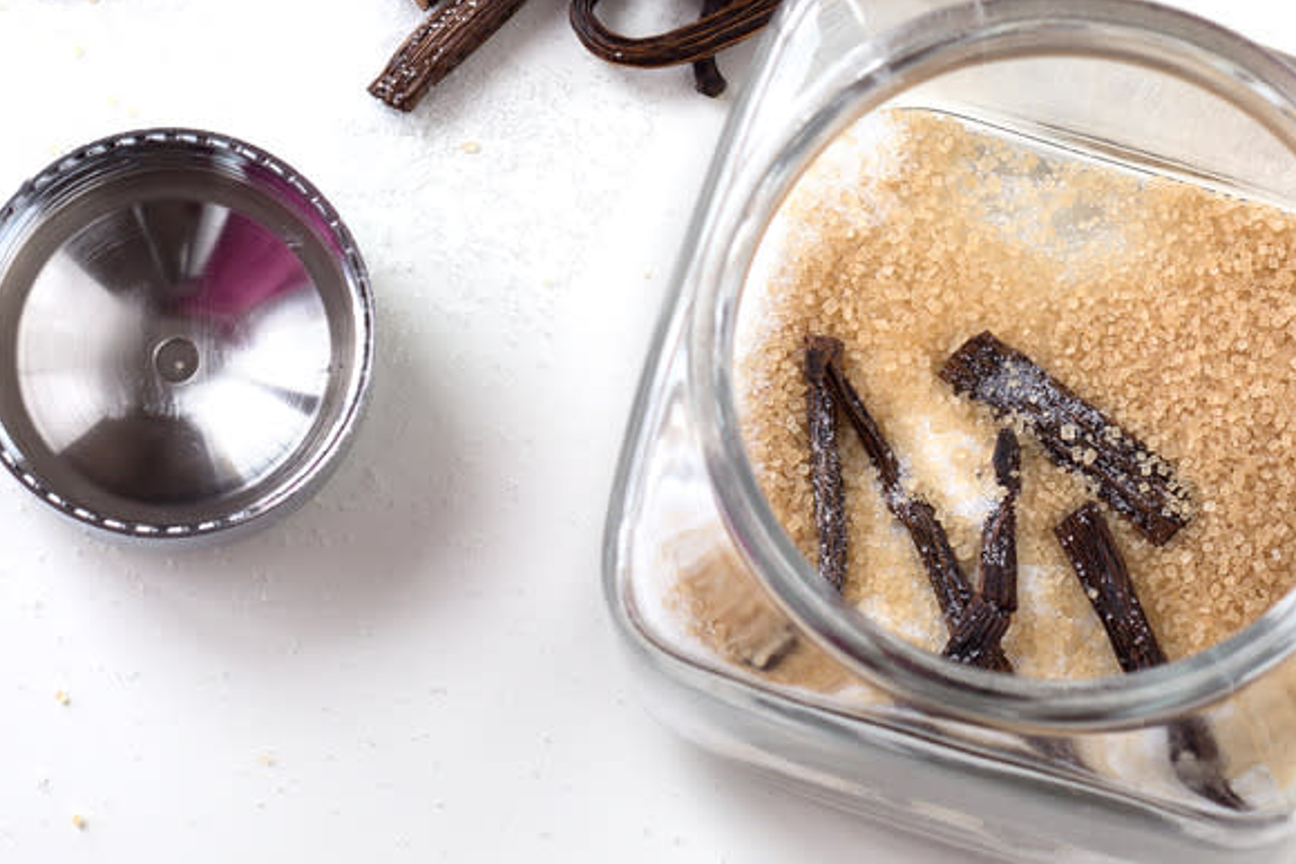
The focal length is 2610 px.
<question>How long is the dried vanilla pod located at (1138, 644) physically? Use a full sentence.</question>
<answer>A ruler laid along the dried vanilla pod located at (1138, 644) would read about 1.9 inches.</answer>
<question>Compute the depth of the vanilla bean pod located at (691, 32) in camera coordinates. Use a full sentence.</question>
<answer>The vanilla bean pod located at (691, 32) sits 16.2 inches from the camera.</answer>
<question>The dried vanilla pod located at (1138, 644) — depth? Use a full sentence.</question>
<answer>The camera sees the dried vanilla pod located at (1138, 644) at a depth of 14.3 inches.</answer>
<question>Compute the norm of the vector from the dried vanilla pod located at (1138, 644) to the vanilla bean pod located at (691, 32). Use a full sentence.</question>
<answer>In the real scene, the dried vanilla pod located at (1138, 644) and the vanilla bean pod located at (691, 32) are separated by 4.8 inches, point to point.</answer>
<question>Checking: how far is the silver lid located at (166, 336) from the jar rim located at (1178, 61)? Use a full sentence.</question>
<answer>distance from the silver lid located at (166, 336) to the jar rim located at (1178, 61) is roughly 6.7 inches</answer>
